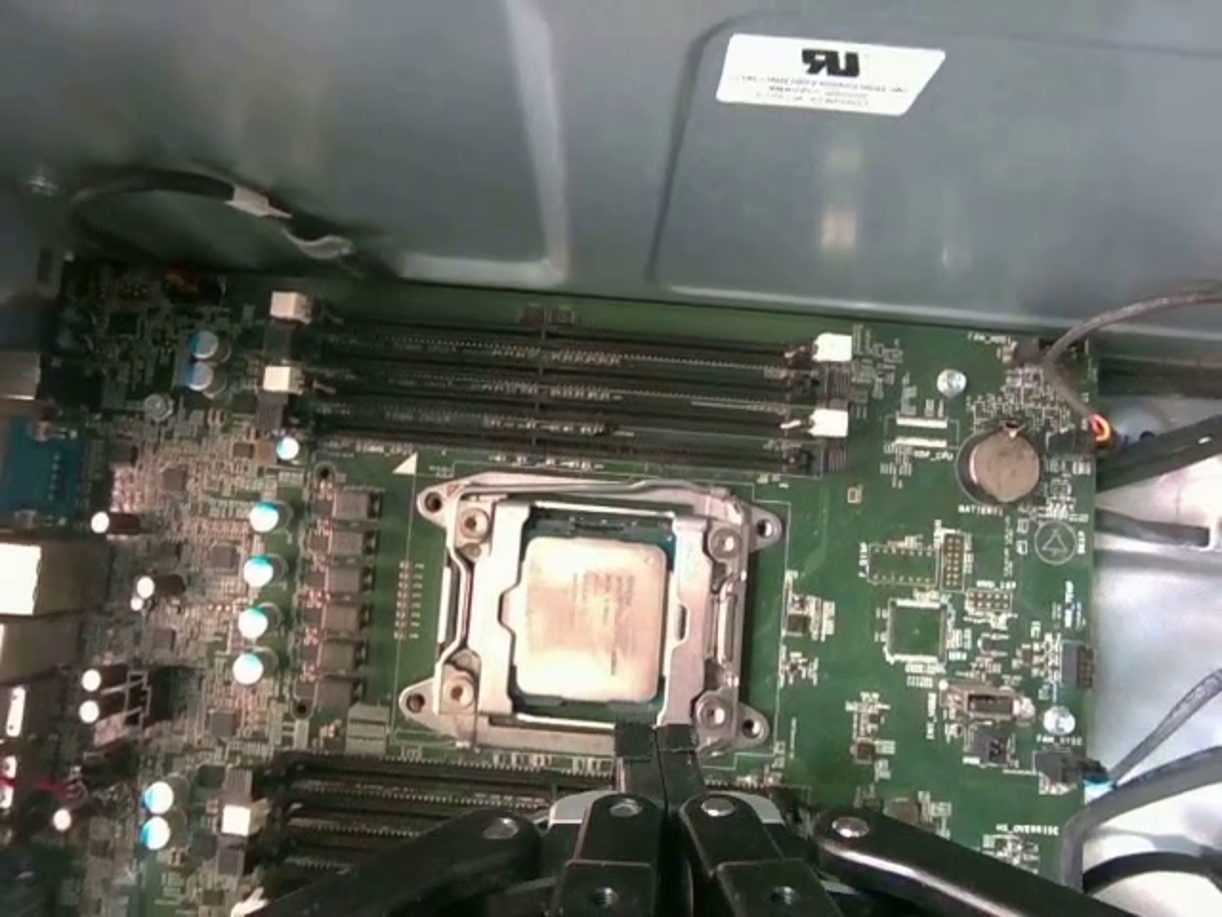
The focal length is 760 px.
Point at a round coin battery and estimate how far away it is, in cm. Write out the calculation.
Pixel: (993, 463)
Endpoints: (957, 463), (1043, 463)
Size in the image = 1043 - 957 = 86 px
Physical size: about 2.4 cm
Depth = focal length * physical size / size in the image = 760 * 2.4 / 86 = 21.2 cm
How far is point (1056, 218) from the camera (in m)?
0.153
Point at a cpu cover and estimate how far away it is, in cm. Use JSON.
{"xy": [718, 602], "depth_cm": 20.8}
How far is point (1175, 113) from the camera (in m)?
0.114
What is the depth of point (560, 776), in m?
0.209
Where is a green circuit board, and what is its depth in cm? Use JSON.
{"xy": [917, 631], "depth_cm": 21.5}
